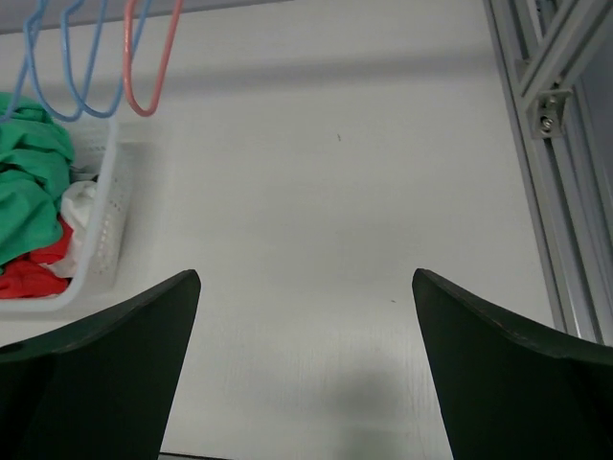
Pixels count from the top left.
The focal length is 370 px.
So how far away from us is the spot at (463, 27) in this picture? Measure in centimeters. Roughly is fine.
around 57cm
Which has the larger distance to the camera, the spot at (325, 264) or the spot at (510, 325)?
the spot at (325, 264)
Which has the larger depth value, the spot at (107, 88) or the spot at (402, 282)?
the spot at (107, 88)
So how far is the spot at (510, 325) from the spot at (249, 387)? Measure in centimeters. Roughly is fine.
around 40cm
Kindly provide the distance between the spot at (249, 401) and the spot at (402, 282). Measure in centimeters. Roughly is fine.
around 23cm
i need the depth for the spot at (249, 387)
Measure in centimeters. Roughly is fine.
around 44cm
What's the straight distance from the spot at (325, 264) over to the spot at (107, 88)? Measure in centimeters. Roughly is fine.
around 50cm
